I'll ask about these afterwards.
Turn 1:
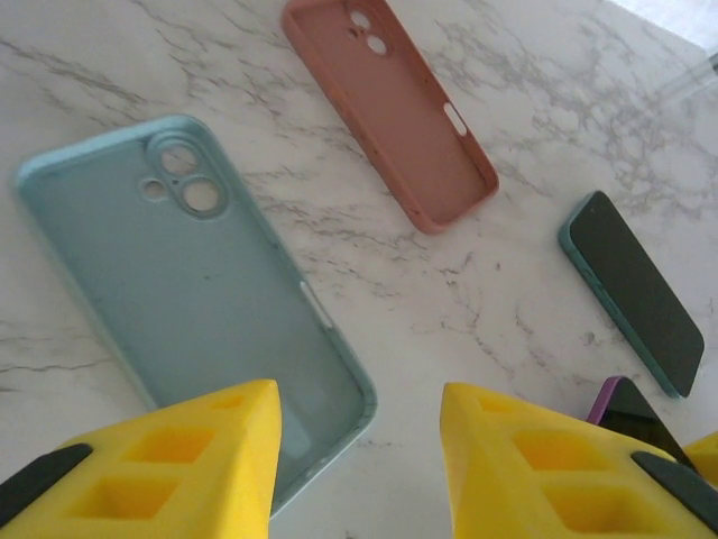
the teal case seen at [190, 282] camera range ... 16.9 centimeters
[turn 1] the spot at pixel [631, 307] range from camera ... 29.5 centimeters
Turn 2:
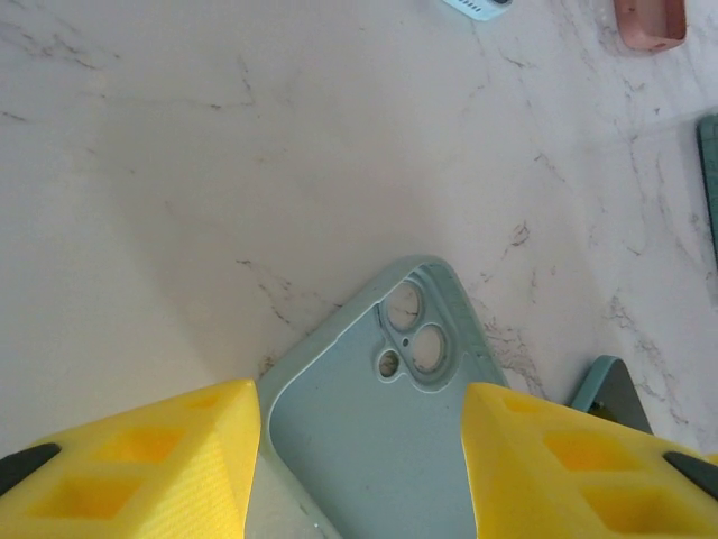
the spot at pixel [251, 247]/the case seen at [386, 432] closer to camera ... The spot at pixel [251, 247]
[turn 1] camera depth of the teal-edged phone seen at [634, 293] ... 30.1 centimeters
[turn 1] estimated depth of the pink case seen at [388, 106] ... 25.3 centimeters
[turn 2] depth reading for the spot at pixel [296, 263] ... 11.6 centimeters
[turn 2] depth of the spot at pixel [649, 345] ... 24.4 centimeters
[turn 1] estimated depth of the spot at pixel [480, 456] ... 6.6 centimeters
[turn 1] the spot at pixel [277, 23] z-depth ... 23.7 centimeters
